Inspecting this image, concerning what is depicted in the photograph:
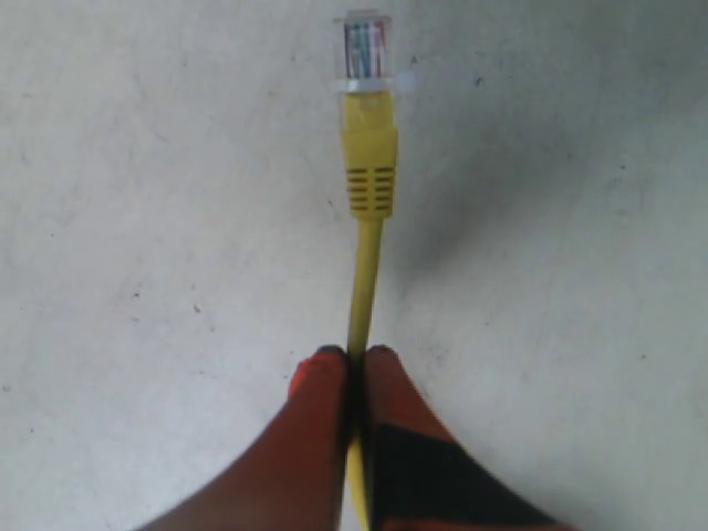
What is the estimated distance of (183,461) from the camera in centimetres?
16.2

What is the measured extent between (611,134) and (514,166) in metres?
0.027

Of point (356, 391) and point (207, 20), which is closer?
point (356, 391)

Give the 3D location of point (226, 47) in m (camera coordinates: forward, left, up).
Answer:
(0.149, 0.034, 0.053)

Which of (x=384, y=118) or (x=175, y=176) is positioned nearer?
(x=384, y=118)

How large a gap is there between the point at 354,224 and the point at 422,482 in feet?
0.302

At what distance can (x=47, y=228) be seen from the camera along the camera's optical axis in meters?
0.155

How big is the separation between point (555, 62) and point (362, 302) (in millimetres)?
87

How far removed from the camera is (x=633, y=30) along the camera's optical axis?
0.483ft

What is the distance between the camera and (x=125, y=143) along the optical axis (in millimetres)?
152

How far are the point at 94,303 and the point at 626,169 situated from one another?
0.154 metres

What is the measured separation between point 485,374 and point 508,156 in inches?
2.46

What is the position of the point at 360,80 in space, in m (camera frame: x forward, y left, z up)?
(0.101, -0.001, 0.030)

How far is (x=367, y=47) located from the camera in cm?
10.0

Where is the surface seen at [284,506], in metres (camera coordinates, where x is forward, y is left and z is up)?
(0.062, 0.008, -0.030)

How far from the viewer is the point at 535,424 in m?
0.160

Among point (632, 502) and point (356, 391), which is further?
point (632, 502)

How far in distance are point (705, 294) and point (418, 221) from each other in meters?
0.083

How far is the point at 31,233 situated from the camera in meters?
0.155

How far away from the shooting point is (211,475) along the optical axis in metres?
0.162

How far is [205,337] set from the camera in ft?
0.517
